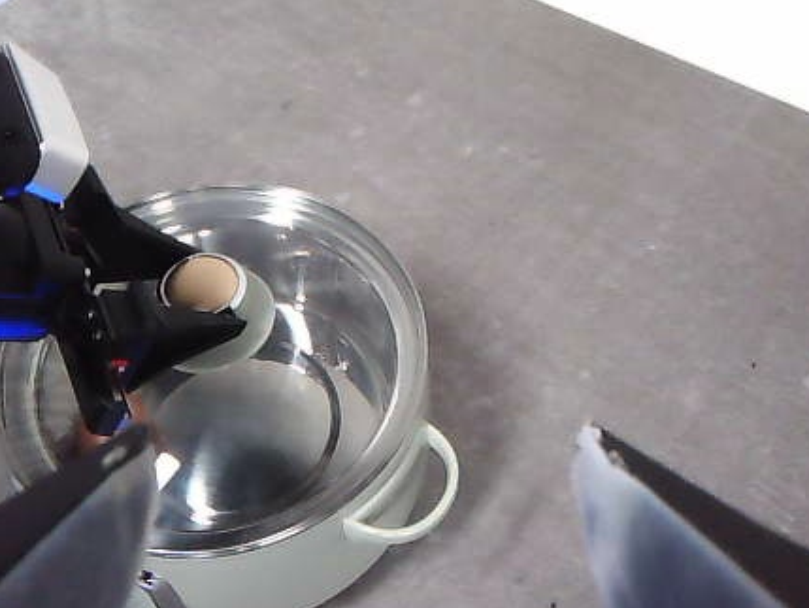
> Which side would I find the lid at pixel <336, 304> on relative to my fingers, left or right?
left
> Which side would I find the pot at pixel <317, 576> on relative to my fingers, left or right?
left
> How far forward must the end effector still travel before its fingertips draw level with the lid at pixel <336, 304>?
0.390 meters
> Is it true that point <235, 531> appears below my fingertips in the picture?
yes
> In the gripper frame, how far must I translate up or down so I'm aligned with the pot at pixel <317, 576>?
0.245 meters down
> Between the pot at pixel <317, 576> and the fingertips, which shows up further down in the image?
the pot at pixel <317, 576>
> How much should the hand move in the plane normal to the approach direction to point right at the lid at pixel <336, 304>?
0.019 meters left and 0.141 meters down
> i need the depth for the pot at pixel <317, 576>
0.463 meters
